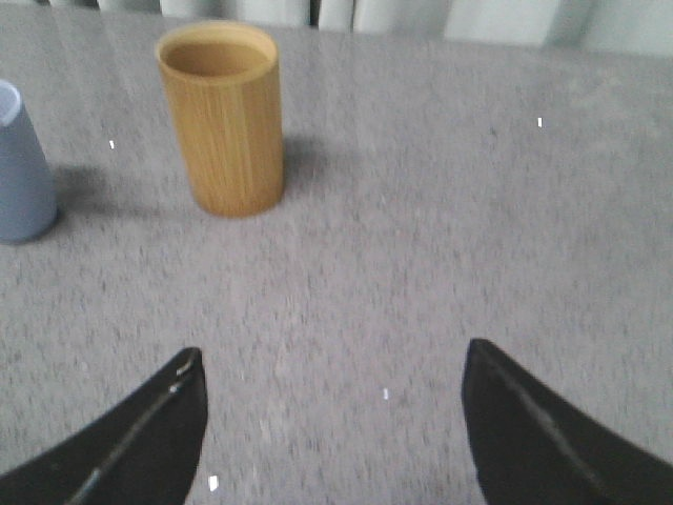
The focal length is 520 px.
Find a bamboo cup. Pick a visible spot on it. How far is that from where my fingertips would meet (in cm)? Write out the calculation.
Where the fingertips would meet: at (346, 382), depth: about 11.7 cm
Bamboo cup: at (218, 65), depth: about 38.2 cm
Forward = object depth - fingertip depth = 38.2 - 11.7 = 26.5 cm
Right of the fingertips: about -8.7 cm
Down from the fingertips: about -16.0 cm
Straight-line distance = sqrt(forward^2 + right^2 + down^2) = sqrt(26.5^2 + (-8.7)^2 + (-16.0)^2) = 32.2 cm
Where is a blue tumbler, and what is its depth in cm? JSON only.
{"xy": [26, 183], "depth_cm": 36.6}
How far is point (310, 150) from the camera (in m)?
0.487
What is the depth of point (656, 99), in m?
0.567
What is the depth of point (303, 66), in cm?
58.5
